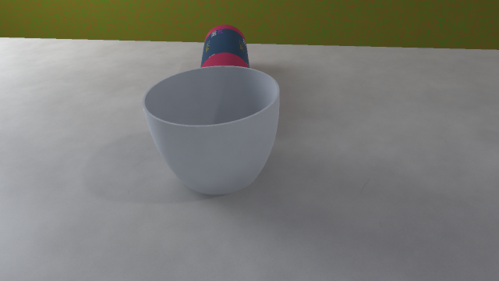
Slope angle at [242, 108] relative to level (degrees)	78°
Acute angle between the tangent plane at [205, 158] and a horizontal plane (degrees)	83°
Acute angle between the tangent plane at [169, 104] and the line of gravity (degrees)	6°
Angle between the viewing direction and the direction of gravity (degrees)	57°
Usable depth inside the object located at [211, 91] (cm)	6 centimeters
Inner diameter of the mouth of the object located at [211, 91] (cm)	8 centimeters
